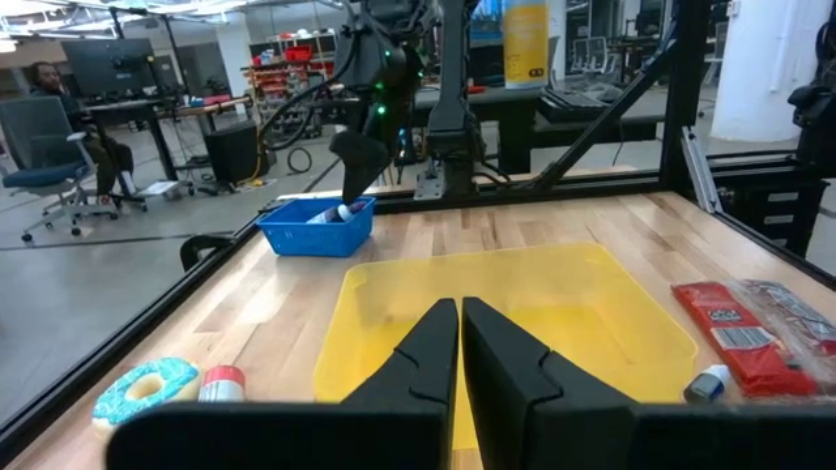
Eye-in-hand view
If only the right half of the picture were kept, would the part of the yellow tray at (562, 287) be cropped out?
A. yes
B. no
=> B.
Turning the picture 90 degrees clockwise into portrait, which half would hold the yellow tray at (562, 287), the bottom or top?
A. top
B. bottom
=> B.
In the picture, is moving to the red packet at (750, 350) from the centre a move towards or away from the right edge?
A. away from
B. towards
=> B.
